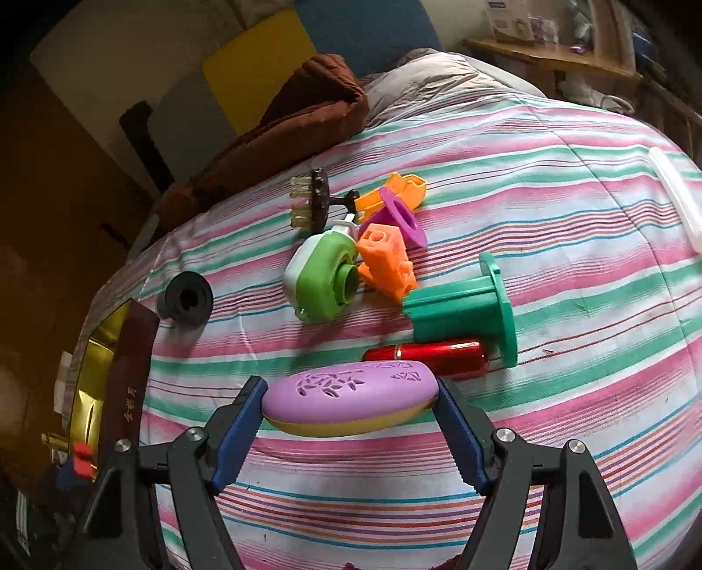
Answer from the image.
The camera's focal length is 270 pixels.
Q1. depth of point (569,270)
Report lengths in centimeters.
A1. ~14.5 cm

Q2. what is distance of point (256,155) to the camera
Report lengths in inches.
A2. ~13.6 in

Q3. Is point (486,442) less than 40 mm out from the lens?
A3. no

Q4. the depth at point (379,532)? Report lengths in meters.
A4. ~0.114 m

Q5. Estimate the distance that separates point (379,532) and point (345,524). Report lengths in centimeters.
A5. ~2.2 cm

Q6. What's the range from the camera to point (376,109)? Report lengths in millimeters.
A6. ~440 mm

